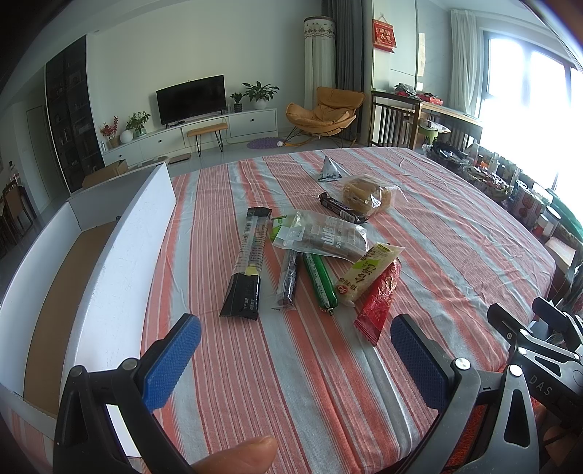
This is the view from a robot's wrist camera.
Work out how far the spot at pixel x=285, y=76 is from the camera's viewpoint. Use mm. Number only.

2323

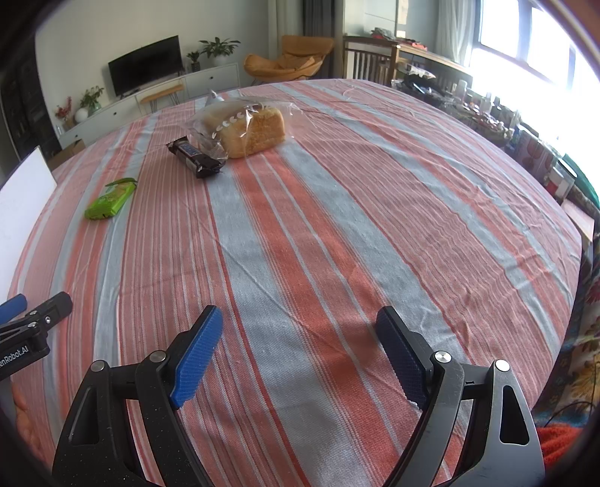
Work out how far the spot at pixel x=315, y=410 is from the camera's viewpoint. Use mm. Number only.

89

